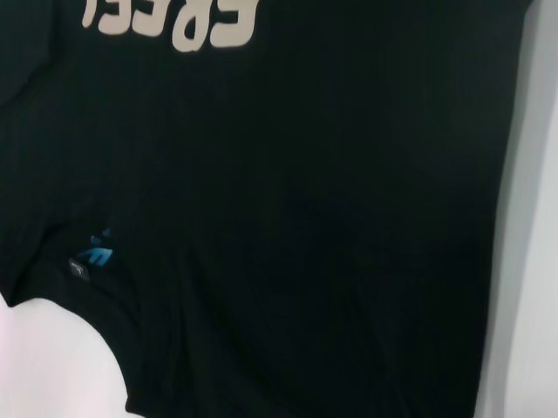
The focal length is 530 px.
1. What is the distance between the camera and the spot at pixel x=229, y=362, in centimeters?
Roughly 26.5 centimeters.
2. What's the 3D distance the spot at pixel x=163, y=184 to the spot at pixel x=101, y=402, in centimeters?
Approximately 13.6 centimeters.
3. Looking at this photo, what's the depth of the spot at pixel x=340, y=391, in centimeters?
Close to 23.1 centimeters.
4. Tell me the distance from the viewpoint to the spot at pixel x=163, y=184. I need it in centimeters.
The spot at pixel x=163, y=184 sits about 31.6 centimeters away.
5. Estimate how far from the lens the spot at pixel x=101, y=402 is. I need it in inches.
That's 12.5 inches.
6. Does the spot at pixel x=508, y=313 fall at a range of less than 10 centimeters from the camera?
no
